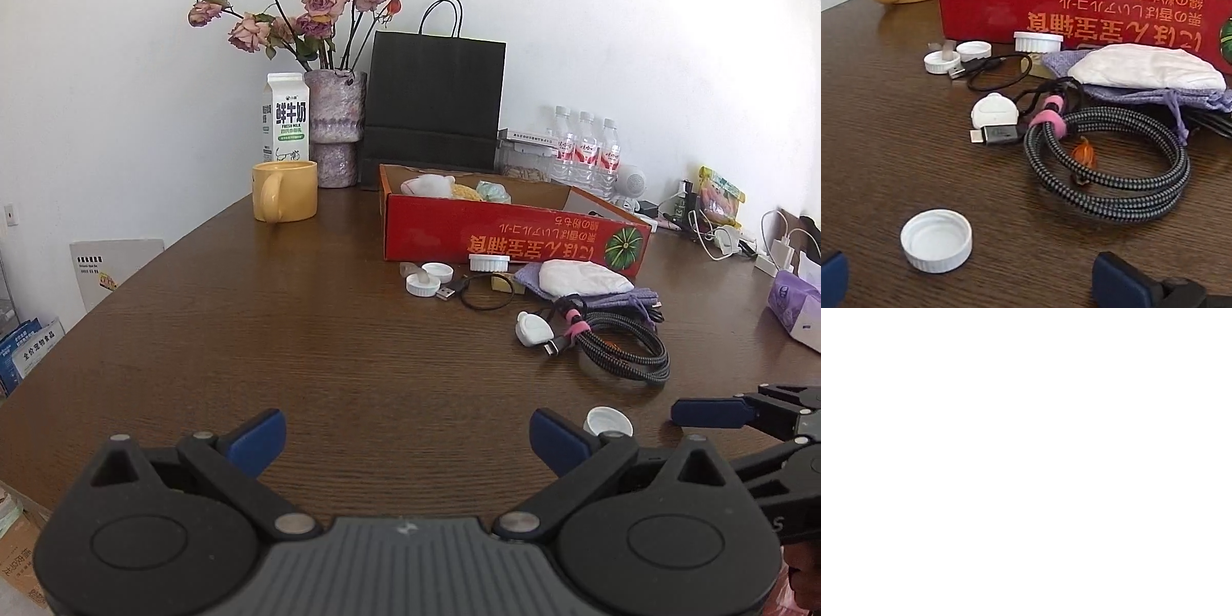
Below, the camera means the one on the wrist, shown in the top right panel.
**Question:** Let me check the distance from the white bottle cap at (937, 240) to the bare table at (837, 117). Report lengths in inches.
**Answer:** 6.0 inches

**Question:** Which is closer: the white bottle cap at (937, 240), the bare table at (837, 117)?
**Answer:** the white bottle cap

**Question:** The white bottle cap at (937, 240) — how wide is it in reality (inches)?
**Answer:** 1.2 inches

